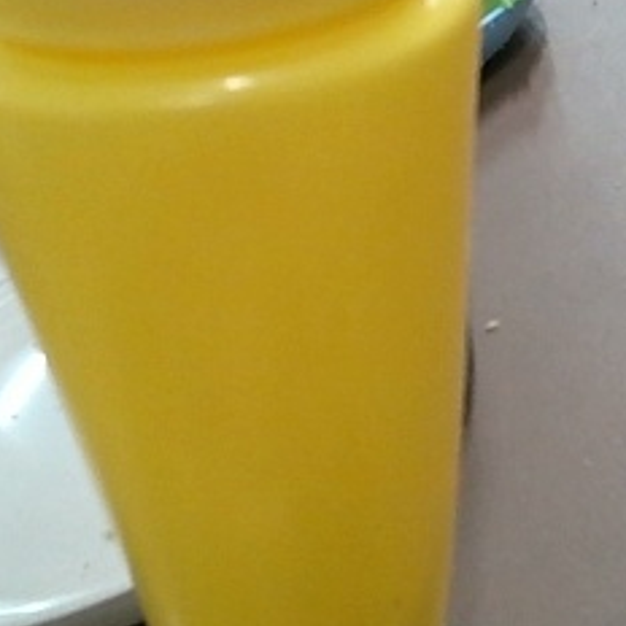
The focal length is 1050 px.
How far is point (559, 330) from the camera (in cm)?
25.5
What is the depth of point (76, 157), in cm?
6.9
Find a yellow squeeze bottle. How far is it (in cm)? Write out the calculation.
Location: (236, 362)
Endpoints: (22, 298), (464, 314)
Size in pixels = √((464 − 22)² + (314 − 298)²) = 442 px
Physical size ≈ 3.6 cm
Distance = focal length × physical size ÷ size in pixels = 1050 × 3.6 ÷ 442 = 8.6 cm
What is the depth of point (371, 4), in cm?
7.0
